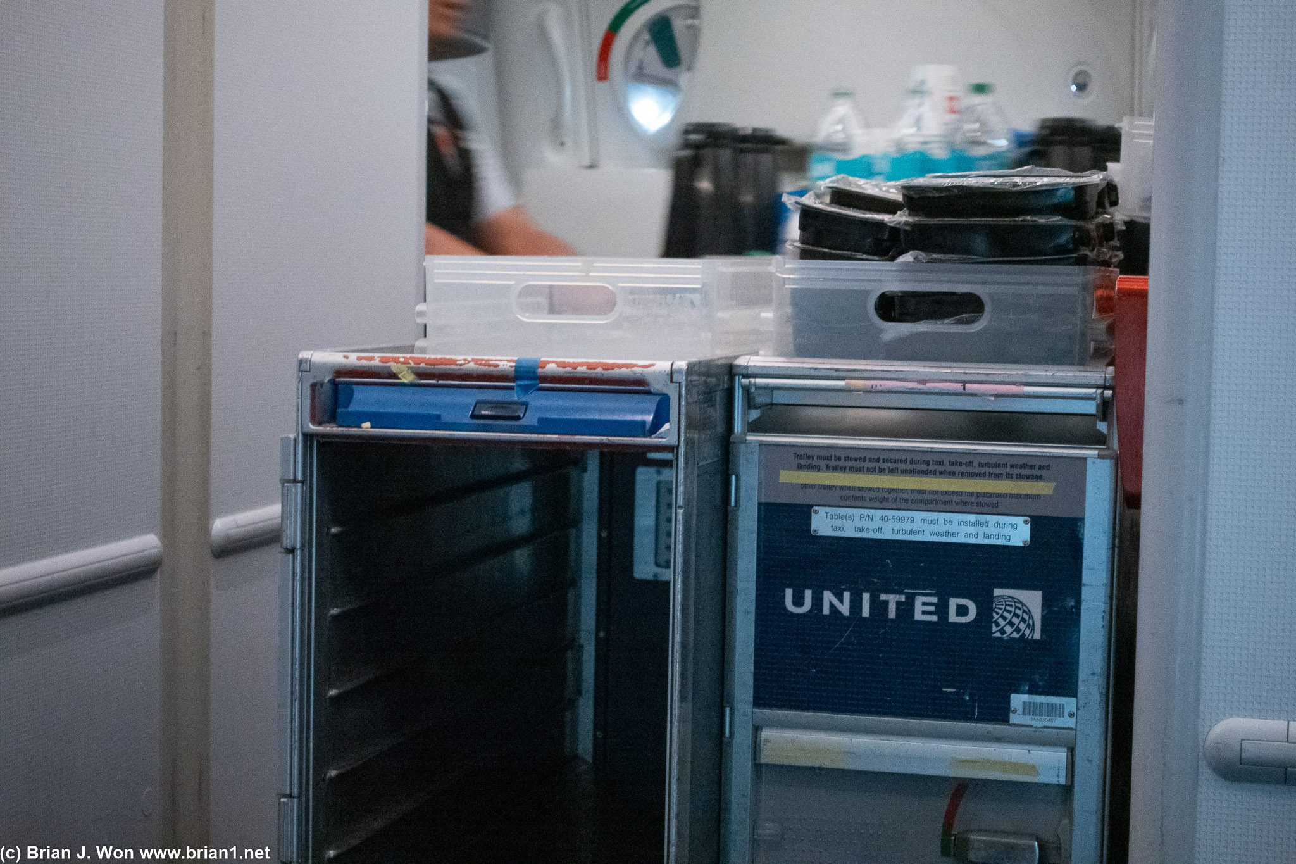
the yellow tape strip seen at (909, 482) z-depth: 4.5 ft.
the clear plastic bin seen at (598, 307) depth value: 5.1 ft.
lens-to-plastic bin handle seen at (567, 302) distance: 5.1 ft.
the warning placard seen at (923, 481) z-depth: 4.5 ft.
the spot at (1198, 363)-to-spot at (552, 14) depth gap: 3.4 ft.
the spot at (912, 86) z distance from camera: 6.9 ft.
